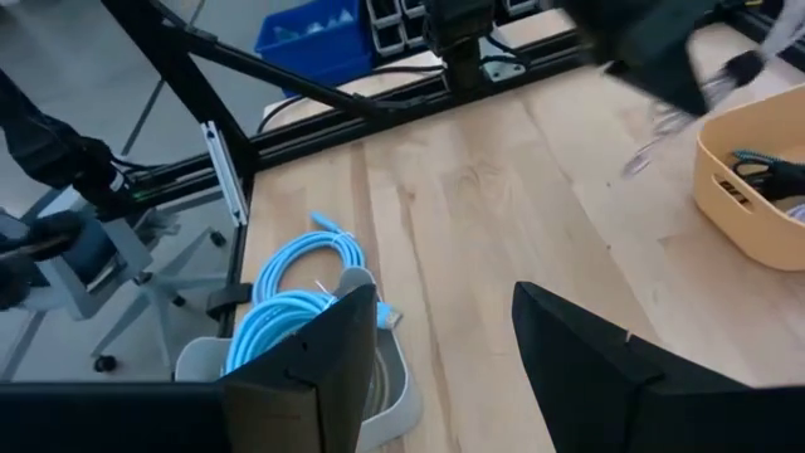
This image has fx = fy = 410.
How far ahead of the fingertips is the yellow bin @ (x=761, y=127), measured along the gripper's pointing direction? No need to be exact. Reply in plain English.
Answer: The yellow bin is 300 millimetres ahead.
Relative to the gripper, how far over to the left or right is the yellow bin? No need to be exact. Reply in plain English.
Answer: Looks like 332 millimetres right.
